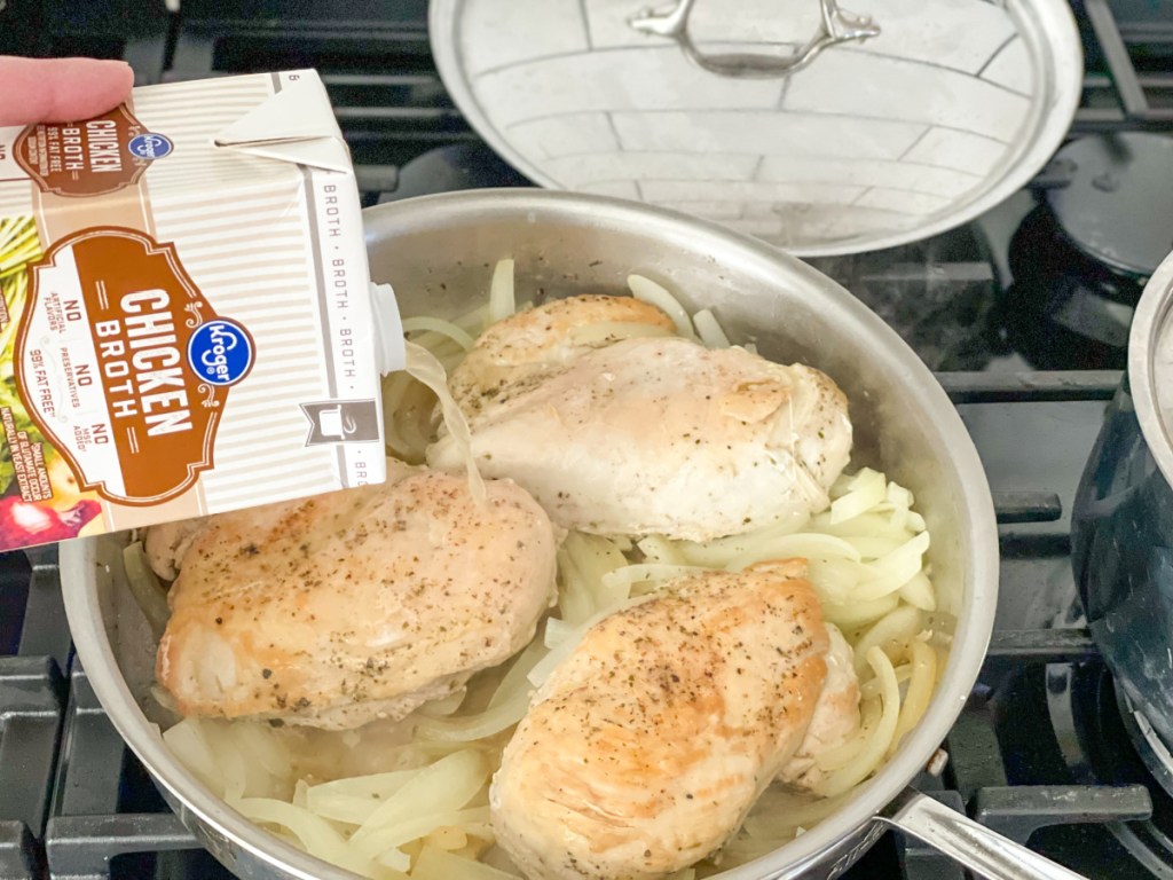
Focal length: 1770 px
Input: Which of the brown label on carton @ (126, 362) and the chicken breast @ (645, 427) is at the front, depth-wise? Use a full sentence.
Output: Measured from the camera, the closer of the brown label on carton @ (126, 362) and the chicken breast @ (645, 427) is the brown label on carton.
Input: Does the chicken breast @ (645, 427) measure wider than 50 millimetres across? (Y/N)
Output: Y.
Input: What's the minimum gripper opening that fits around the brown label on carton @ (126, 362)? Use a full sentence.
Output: Edge to edge, the brown label on carton @ (126, 362) spans 6.3 centimetres.
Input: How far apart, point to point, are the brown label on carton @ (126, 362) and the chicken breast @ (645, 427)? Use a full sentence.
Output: The straight-line distance between the brown label on carton @ (126, 362) and the chicken breast @ (645, 427) is 19.4 centimetres.
